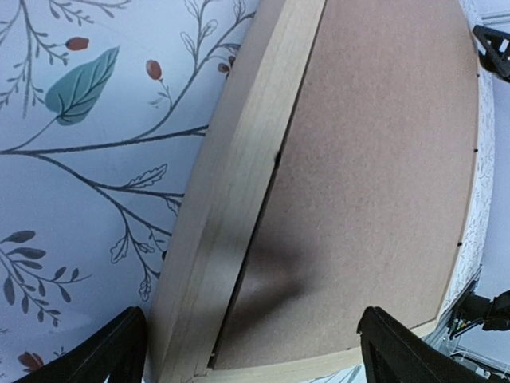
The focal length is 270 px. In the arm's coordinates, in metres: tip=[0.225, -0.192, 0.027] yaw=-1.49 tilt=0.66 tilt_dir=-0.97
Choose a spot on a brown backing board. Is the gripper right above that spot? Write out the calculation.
Brown backing board: pixel (362, 223)
Where the gripper would land: (234, 309)
Gap right in the image ≈ 0.080 m
Gap up in the image ≈ 0.026 m
Image right, in the arm's axes = (cos(yaw), sin(yaw)) = (cos(-1.49), sin(-1.49)) = (0.081, -0.997)
Image up, in the arm's axes = (-sin(yaw), cos(yaw)) = (0.997, 0.081)
Move = gap right × image right + gap up × image up = 0.080 × (0.081, -0.997) + 0.026 × (0.997, 0.081) = (0.032, -0.078) m
Target = tip + move = (0.225, -0.192) + (0.032, -0.078) = (0.257, -0.270) m
Distance to move = √(0.032² + (-0.078)²) = 0.084 m
Lined up (within 0.02 m)? 0.084 ≥ 0.02, so no
